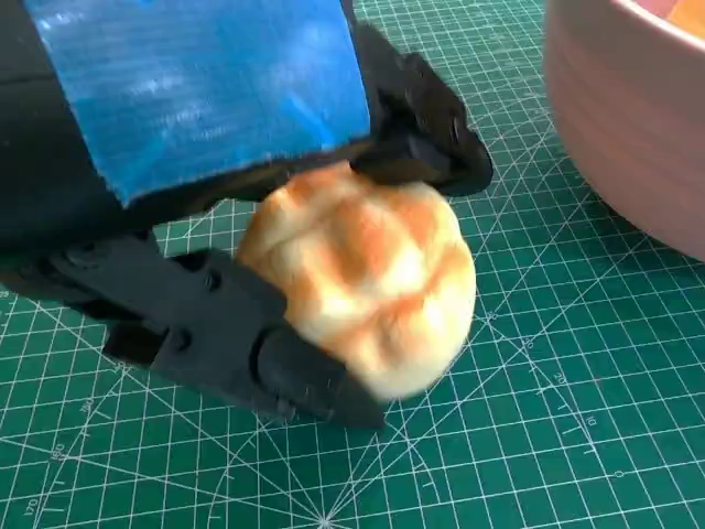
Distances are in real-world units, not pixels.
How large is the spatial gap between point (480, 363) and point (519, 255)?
0.05 meters

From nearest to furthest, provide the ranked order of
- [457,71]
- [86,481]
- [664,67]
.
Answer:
1. [664,67]
2. [86,481]
3. [457,71]

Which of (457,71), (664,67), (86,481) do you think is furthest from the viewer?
(457,71)

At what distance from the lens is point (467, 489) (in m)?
0.13

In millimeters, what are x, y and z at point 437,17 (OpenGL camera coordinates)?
(57, 164, -282)

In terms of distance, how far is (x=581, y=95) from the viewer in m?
0.13

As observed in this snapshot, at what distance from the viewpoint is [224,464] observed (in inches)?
5.25

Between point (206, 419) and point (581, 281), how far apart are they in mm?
144

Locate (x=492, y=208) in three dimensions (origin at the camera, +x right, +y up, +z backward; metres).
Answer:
(0.061, 0.025, -0.187)

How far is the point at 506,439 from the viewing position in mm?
134

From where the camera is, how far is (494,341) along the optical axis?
0.15 meters

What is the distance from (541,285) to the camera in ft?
0.54

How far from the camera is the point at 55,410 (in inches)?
5.74

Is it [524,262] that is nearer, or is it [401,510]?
[401,510]

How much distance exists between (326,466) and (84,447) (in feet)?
0.26

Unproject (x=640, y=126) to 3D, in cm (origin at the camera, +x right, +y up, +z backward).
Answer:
(7.6, 3.7, -11.2)

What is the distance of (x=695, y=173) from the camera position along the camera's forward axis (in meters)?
0.11

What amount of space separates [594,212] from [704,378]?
74 mm

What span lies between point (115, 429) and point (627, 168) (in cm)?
18.0

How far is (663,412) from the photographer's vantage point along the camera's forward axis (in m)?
0.14

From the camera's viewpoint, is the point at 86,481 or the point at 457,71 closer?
the point at 86,481

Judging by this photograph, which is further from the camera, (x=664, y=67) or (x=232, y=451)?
(x=232, y=451)

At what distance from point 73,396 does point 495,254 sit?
164mm
